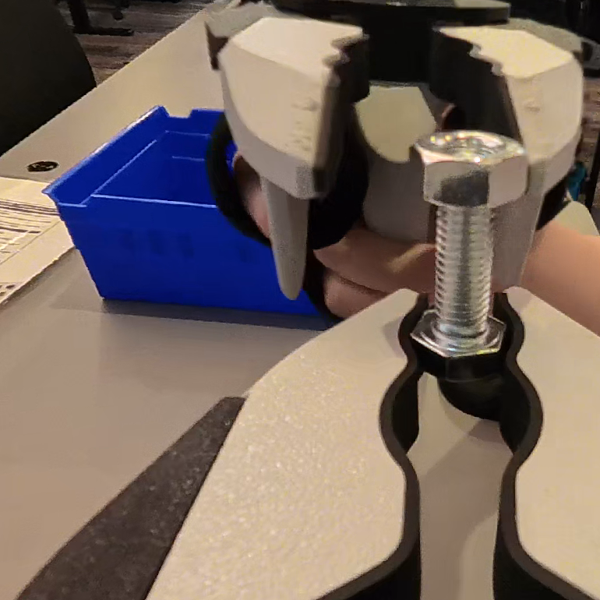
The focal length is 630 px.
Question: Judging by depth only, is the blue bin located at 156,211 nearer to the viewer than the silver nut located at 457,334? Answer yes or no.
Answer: No.

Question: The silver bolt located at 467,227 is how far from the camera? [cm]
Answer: 9.7 cm.

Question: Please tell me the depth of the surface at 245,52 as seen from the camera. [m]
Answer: 0.133 m.

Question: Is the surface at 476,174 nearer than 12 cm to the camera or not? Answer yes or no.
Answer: Yes.

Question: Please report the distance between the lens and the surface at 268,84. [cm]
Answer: 12.0 cm.

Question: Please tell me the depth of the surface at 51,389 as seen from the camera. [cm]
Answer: 50.8 cm.

